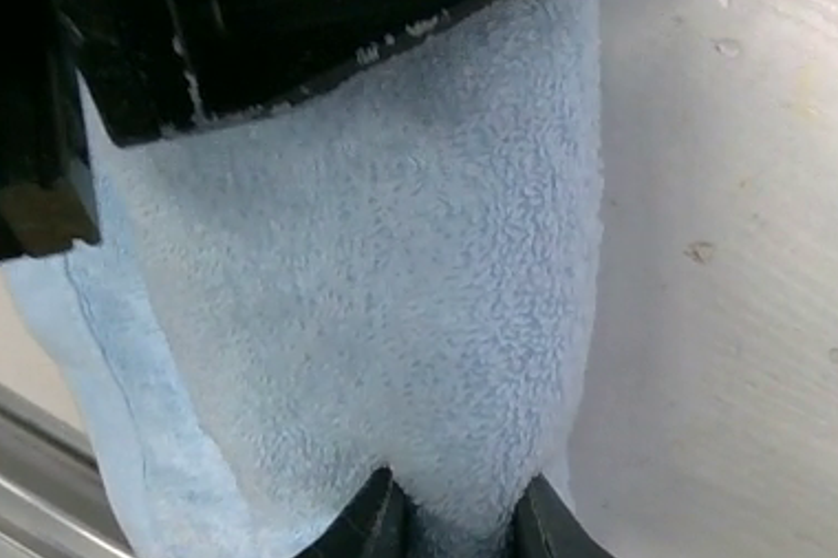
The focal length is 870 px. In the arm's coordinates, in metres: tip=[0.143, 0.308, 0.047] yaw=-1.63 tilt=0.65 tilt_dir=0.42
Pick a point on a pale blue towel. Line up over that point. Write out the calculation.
Pale blue towel: pixel (387, 285)
Going straight down, the gripper lands at: (461, 490)
Gap right in the image ≈ -0.006 m
Gap up in the image ≈ 0.039 m
Image right, in the arm's axes = (cos(yaw), sin(yaw)) = (cos(-1.63), sin(-1.63)) = (-0.059, -0.998)
Image up, in the arm's axes = (-sin(yaw), cos(yaw)) = (0.998, -0.059)
Move = gap right × image right + gap up × image up = -0.006 × (-0.059, -0.998) + 0.039 × (0.998, -0.059) = (0.039, 0.004) m
Target = tip + move = (0.143, 0.308) + (0.039, 0.004) = (0.182, 0.312) m
Distance to move = √(0.039² + 0.004²) = 0.039 m
Lined up before moving (within 0.02 m)? 0.039 ≥ 0.02, so no
